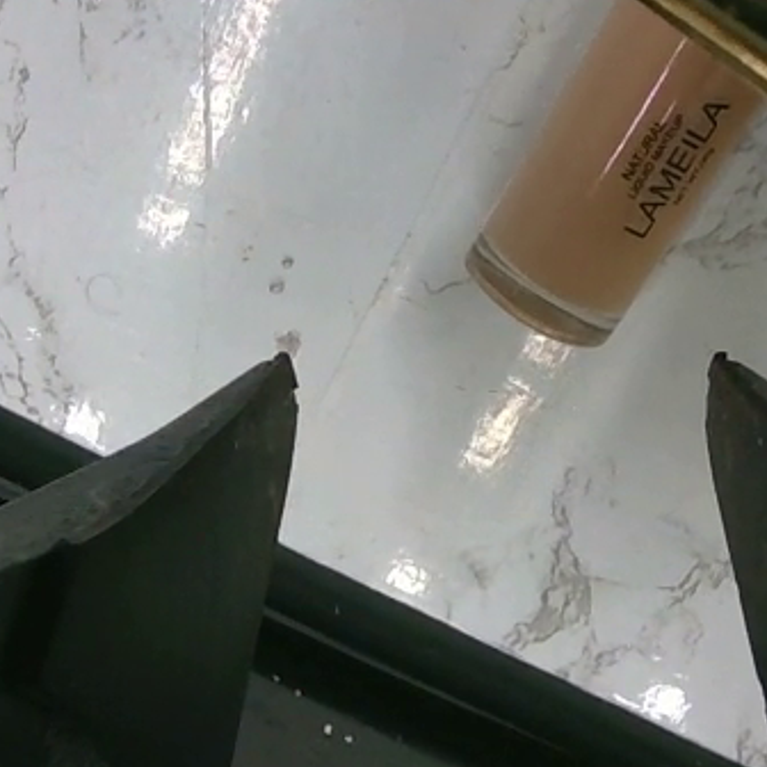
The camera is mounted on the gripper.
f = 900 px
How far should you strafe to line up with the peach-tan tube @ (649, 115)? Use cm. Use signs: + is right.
2.5
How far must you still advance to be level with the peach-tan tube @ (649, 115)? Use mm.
33
